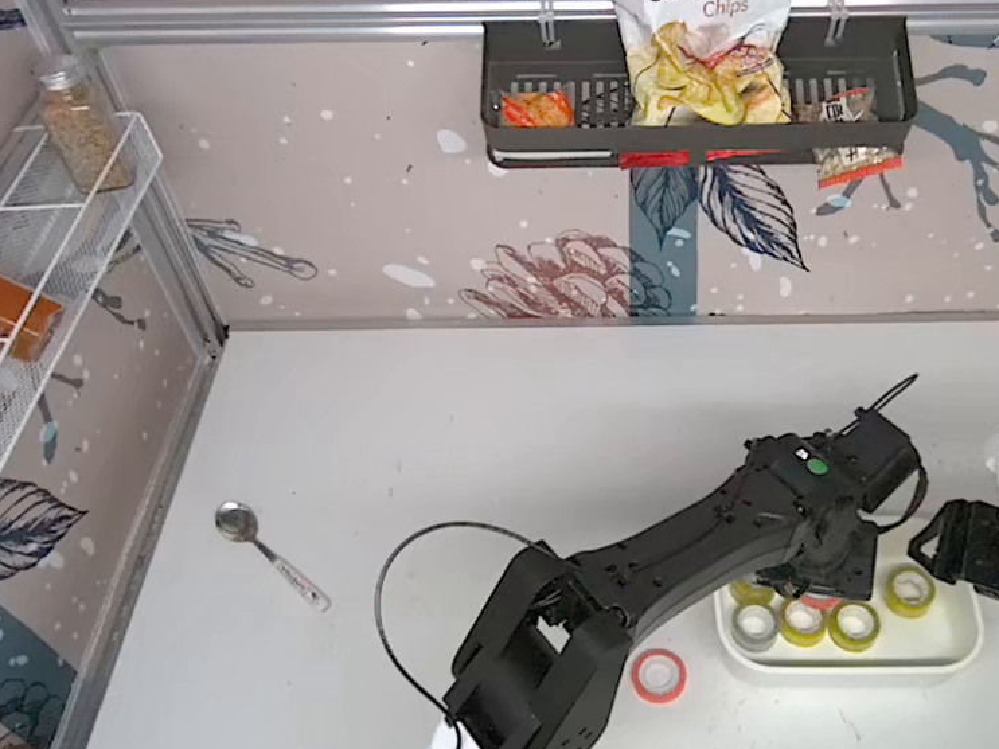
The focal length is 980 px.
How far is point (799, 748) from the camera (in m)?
0.888
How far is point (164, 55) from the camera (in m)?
1.005
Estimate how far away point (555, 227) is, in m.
1.189
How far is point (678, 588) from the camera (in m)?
0.626
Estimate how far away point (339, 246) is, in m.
1.189
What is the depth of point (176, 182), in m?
1.113
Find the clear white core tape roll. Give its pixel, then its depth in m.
(756, 627), 0.952 m
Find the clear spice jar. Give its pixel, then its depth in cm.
(88, 121), 85.8 cm
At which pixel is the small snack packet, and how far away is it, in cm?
(831, 167), 91.3 cm
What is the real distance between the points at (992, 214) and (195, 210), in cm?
94.8
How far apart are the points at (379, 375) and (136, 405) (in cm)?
28.3
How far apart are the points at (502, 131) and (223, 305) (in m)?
0.529
